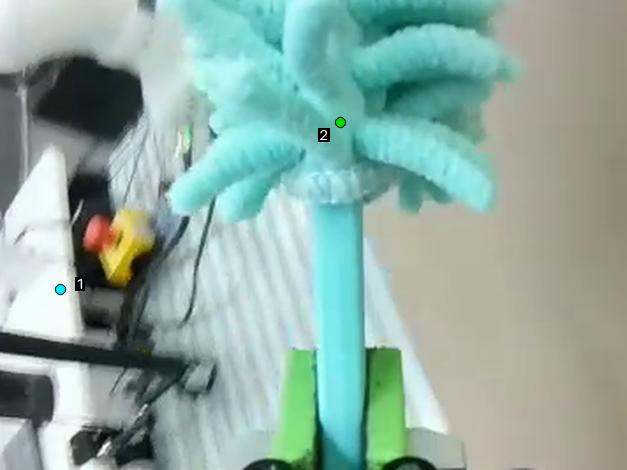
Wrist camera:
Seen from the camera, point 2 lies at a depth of 0.10 m.
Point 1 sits 0.89 m from the camera.
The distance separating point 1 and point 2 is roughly 0.87 m.
